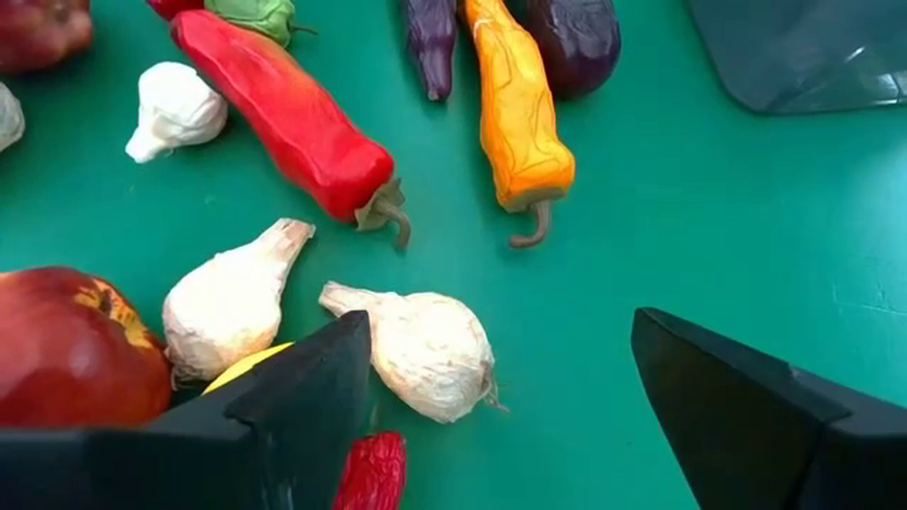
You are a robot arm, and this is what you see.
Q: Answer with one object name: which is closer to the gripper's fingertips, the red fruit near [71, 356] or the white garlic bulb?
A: The white garlic bulb
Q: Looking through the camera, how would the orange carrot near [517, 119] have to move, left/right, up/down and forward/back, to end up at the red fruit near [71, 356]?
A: 0.12m left, 0.08m down and 0.08m back
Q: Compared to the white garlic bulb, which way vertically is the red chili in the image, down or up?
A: Up
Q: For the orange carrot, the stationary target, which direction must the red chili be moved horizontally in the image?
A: Right
